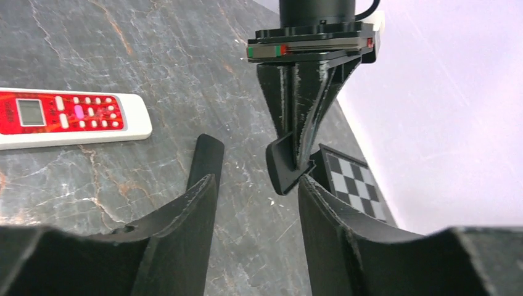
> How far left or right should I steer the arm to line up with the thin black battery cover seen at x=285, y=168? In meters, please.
0.020 to the right
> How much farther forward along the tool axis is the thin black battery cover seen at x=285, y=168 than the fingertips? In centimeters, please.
2.9
